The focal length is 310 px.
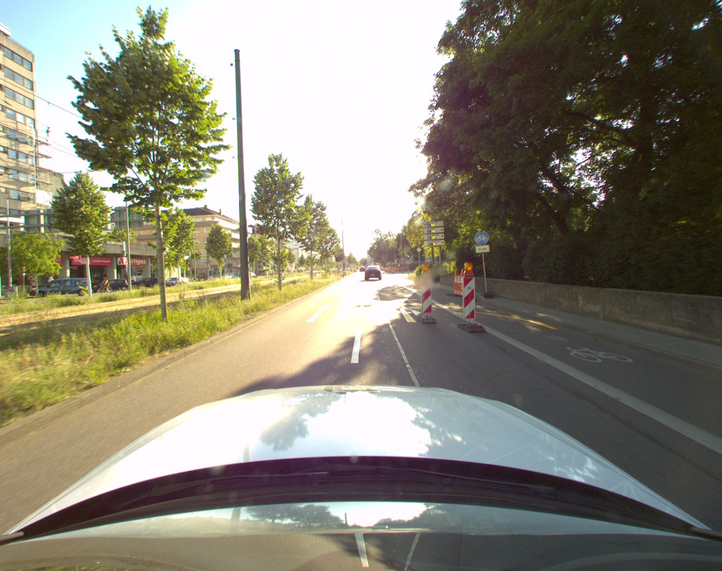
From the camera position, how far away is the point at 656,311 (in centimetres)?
662

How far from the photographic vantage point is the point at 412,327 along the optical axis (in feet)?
26.8

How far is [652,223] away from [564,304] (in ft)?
9.32

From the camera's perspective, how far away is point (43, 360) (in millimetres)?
4637

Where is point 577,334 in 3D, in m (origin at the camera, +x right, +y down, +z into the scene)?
(4.78, 1.05, 7.33)

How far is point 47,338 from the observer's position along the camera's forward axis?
676 cm

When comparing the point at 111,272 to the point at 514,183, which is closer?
the point at 514,183

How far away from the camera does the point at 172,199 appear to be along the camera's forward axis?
6.60 meters

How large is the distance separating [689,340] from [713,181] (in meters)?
3.52

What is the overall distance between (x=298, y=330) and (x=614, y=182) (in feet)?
31.0

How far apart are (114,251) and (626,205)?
176 ft

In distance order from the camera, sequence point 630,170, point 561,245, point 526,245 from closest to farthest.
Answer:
1. point 630,170
2. point 561,245
3. point 526,245

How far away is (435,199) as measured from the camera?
21567mm

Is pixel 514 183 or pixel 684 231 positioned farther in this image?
pixel 514 183

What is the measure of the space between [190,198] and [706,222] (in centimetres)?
1106

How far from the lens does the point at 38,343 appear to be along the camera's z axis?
6.28 m

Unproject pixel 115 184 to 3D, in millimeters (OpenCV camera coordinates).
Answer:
(-5426, -2195, 6490)

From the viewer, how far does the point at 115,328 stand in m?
6.03

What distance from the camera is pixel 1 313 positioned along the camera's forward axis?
11.7 meters

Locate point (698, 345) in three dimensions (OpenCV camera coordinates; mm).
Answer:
(5588, 968, 5613)

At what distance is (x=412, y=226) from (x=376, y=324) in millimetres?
33952

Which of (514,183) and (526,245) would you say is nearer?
(514,183)

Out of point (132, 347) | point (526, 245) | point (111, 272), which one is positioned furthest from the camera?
point (111, 272)
